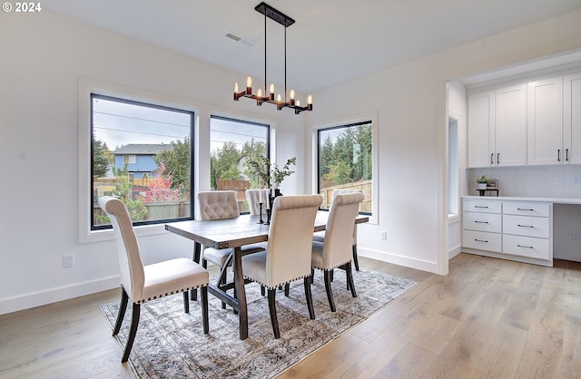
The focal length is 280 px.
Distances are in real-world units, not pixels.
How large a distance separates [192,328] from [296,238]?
1.09 m

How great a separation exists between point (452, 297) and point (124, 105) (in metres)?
4.18

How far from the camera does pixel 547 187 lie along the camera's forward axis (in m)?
4.20

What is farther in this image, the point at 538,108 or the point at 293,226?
the point at 538,108

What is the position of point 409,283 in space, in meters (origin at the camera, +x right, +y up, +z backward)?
(1.37, -1.08, -3.19)

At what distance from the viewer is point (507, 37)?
118 inches

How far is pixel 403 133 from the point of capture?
3.86m

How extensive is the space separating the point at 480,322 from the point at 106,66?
172 inches

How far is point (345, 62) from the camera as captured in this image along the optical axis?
3.81 m

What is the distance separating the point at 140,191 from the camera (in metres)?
3.40

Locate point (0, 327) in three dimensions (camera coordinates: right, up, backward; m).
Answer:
(-2.30, -1.10, -2.21)

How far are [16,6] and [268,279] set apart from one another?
10.7 ft

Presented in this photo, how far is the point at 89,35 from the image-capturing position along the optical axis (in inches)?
113

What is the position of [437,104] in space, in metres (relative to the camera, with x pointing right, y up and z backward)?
(1.86, 1.08, -3.52)

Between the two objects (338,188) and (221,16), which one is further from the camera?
(338,188)

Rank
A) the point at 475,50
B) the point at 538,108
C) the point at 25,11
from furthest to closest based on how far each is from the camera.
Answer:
the point at 538,108, the point at 475,50, the point at 25,11

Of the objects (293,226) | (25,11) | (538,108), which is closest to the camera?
(293,226)

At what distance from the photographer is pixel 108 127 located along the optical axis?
316 centimetres

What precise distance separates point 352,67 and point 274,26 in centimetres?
151

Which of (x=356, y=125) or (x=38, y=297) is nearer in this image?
(x=38, y=297)

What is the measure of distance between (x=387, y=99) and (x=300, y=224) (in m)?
2.79

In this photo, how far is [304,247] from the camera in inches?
90.0

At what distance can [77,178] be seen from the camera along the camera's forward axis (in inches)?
111
